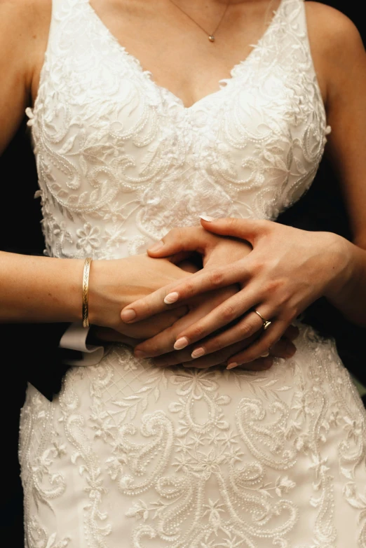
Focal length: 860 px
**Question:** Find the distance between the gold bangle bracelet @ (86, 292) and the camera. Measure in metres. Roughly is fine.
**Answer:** About 0.73 m.

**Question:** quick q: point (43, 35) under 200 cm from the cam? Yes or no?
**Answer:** Yes.

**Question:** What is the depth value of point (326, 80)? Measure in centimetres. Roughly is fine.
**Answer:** About 88 cm.

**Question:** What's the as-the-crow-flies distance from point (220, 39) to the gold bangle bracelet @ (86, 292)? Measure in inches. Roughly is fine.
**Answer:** About 12 in.

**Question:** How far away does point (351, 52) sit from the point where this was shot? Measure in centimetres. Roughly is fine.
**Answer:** About 89 cm.

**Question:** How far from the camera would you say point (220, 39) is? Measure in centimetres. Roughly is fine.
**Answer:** About 86 cm.

